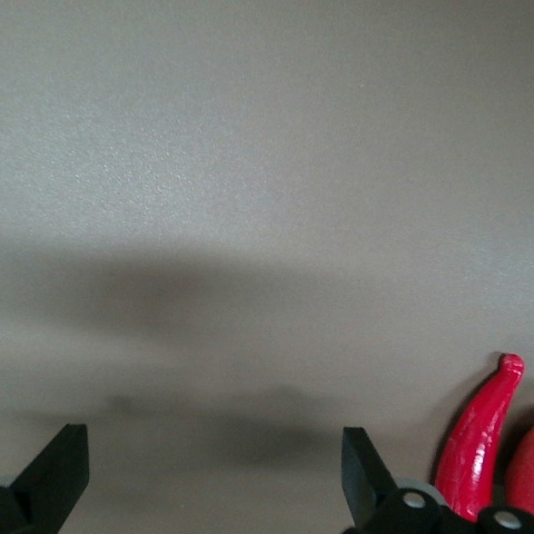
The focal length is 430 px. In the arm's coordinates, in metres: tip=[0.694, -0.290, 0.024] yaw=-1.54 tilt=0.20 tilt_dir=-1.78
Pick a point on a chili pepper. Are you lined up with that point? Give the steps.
Chili pepper: at (466, 464)
Going straight down, the gripper lands at: (207, 400)
Gap right in the image ≈ 0.121 m
Gap up in the image ≈ -0.038 m
Image right, in the arm's axes = (cos(yaw), sin(yaw)) = (cos(-1.54), sin(-1.54)) = (0.031, -1.000)
Image up, in the arm's axes = (-sin(yaw), cos(yaw)) = (1.000, 0.031)
Move = gap right × image right + gap up × image up = 0.121 × (0.031, -1.000) + (-0.038) × (1.000, 0.031) = (-0.034, -0.122) m
Target = tip + move = (0.694, -0.290) + (-0.034, -0.122) = (0.660, -0.412) m
Distance to move = √((-0.034)² + (-0.122)²) = 0.127 m
Lined up (within 0.02 m)? 0.127 ≥ 0.02, so no
